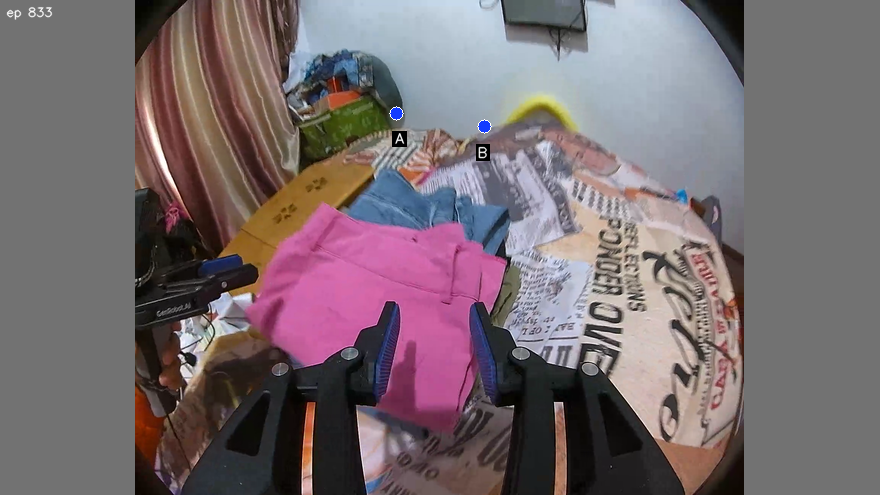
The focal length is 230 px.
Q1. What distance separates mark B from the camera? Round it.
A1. ~122 centimeters

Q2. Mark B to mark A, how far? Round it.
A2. ~61 centimeters

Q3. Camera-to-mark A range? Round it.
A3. ~139 centimeters

